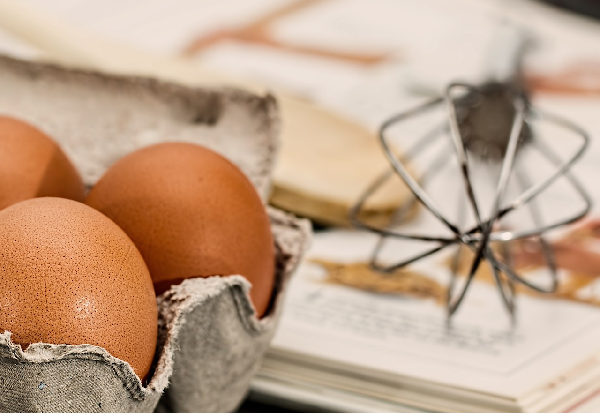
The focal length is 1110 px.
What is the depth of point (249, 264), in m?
0.254
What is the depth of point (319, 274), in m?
0.340
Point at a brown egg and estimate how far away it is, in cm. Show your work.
Pixel: (190, 216)
Endpoints: (111, 168), (273, 269)
Apparent size = √((273 - 111)² + (269 - 168)²) = 191 px
True size ≈ 4.3 cm
Depth = focal length × true size / apparent size = 1110 × 4.3 / 191 = 25.0 cm
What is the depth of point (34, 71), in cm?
30.4
